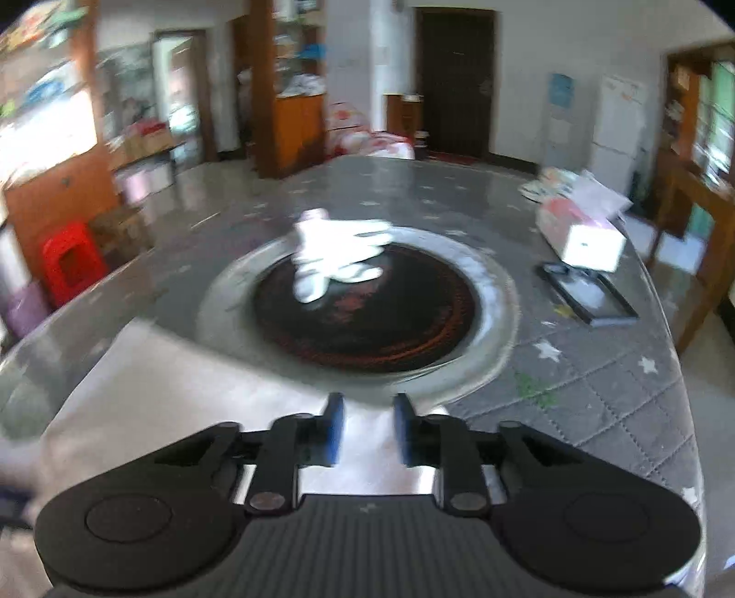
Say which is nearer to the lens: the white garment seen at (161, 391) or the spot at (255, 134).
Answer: The white garment seen at (161, 391), it seems.
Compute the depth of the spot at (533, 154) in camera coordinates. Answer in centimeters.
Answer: Approximately 337.0 cm.
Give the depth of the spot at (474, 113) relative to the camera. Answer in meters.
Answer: It's about 3.489 m away.
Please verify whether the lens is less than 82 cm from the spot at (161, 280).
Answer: Yes
